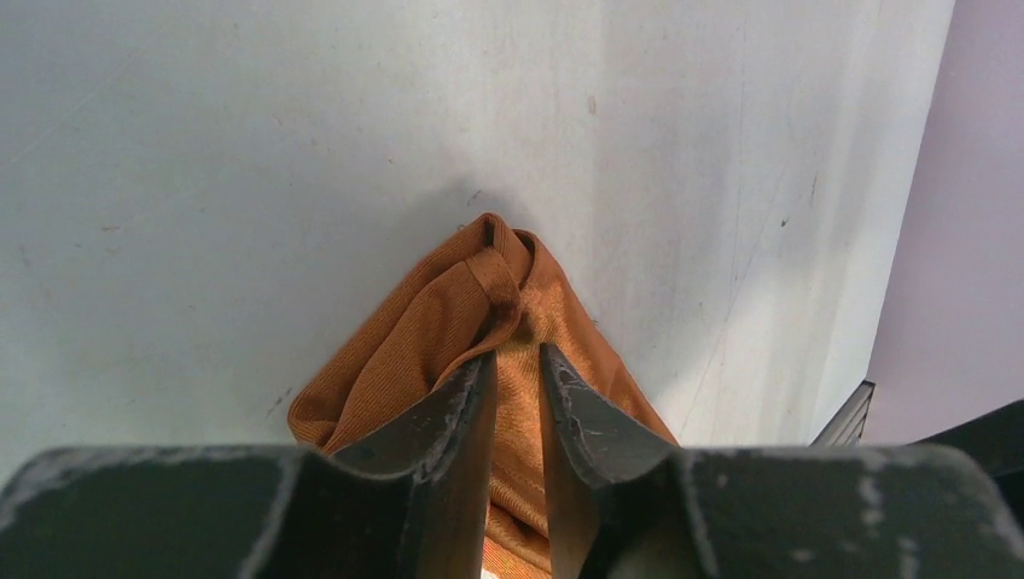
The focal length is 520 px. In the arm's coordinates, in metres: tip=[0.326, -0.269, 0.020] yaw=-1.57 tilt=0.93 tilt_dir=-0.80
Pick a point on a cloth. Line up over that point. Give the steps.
Cloth: at (484, 298)
Spot straight below the gripper: (509, 353)
Error right in the image ≈ -0.011 m
Error up in the image ≈ 0.019 m
Image right, in the arm's axes = (cos(yaw), sin(yaw)) = (cos(-1.57), sin(-1.57)) = (0.001, -1.000)
Image up, in the arm's axes = (-sin(yaw), cos(yaw)) = (1.000, 0.001)
Move = error right × image right + error up × image up = -0.011 × (0.001, -1.000) + 0.019 × (1.000, 0.001) = (0.019, 0.011) m
New position = tip + move = (0.326, -0.269) + (0.019, 0.011) = (0.345, -0.258) m
Distance to move = √(0.019² + 0.011²) = 0.022 m
Lined up before the move (within 0.02 m)? 0.022 ≥ 0.02, so no
